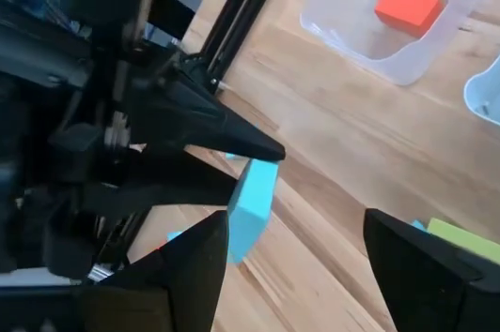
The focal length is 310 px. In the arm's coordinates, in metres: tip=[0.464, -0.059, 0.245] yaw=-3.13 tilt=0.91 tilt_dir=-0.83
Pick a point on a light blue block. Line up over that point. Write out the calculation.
Light blue block: at (249, 207)
Going straight down, the gripper lands at: (449, 241)
Gap right in the image ≈ -0.023 m
Gap up in the image ≈ 0.006 m
Image right, in the arm's axes = (cos(yaw), sin(yaw)) = (cos(-3.13), sin(-3.13)) = (-1.000, -0.012)
Image up, in the arm's axes = (-sin(yaw), cos(yaw)) = (0.012, -1.000)
Move = gap right * image right + gap up * image up = -0.023 * (-1.000, -0.012) + 0.006 * (0.012, -1.000) = (0.023, -0.006) m
Goal = tip + move = (0.464, -0.059) + (0.023, -0.006) = (0.487, -0.065) m
Length of the move = sqrt(0.023^2 + (-0.006)^2) = 0.024 m
Lined up before moving (within 0.02 m)? 0.024 >= 0.02, so no
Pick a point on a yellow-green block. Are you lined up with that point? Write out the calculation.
Yellow-green block: at (487, 249)
Going straight down, the gripper lands at: (449, 241)
Gap right in the image ≈ 0.030 m
Gap up in the image ≈ -0.008 m
Image right, in the arm's axes = (cos(yaw), sin(yaw)) = (cos(-3.13), sin(-3.13)) = (-1.000, -0.012)
Image up, in the arm's axes = (-sin(yaw), cos(yaw)) = (0.012, -1.000)
Move = gap right * image right + gap up * image up = 0.030 * (-1.000, -0.012) + (-0.008) * (0.012, -1.000) = (-0.030, 0.008) m
Goal = tip + move = (0.464, -0.059) + (-0.030, 0.008) = (0.434, -0.051) m
Length of the move = sqrt((-0.030)^2 + 0.008^2) = 0.031 m
Lined up (within 0.02 m)? 0.031 >= 0.02, so no
